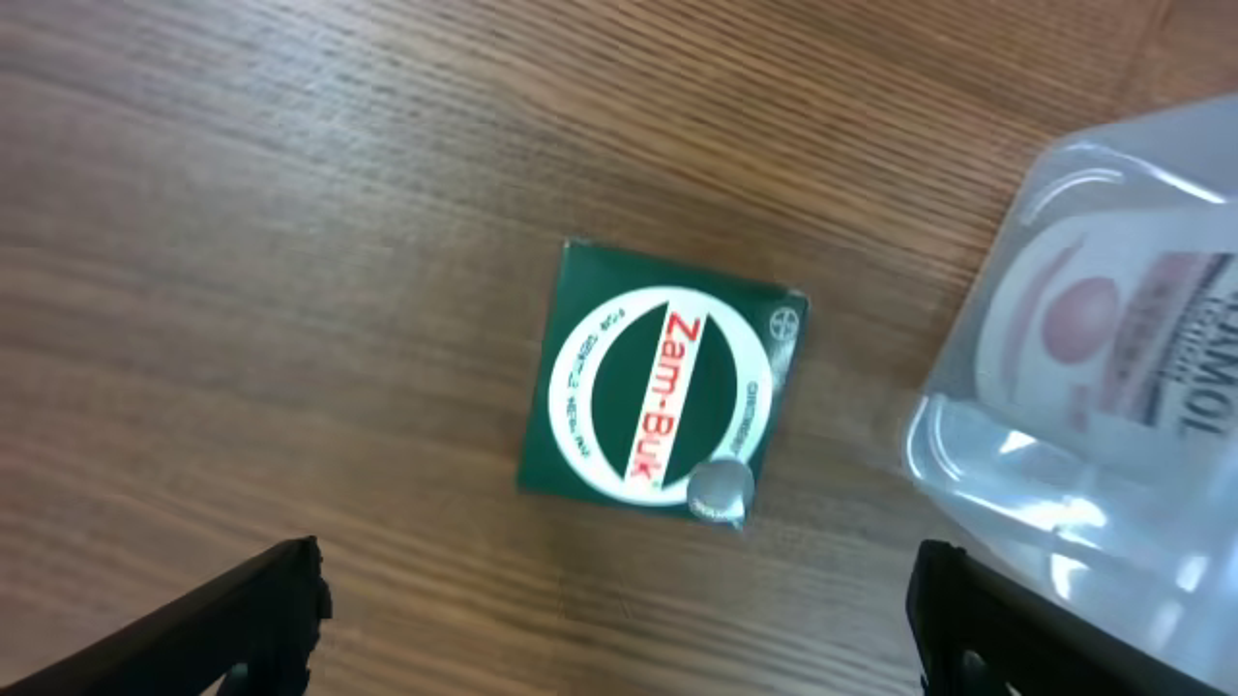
<question>I'm wondering whether the dark green ointment box is less wide than 0.087 m.
A) No B) Yes</question>
<answer>B)</answer>
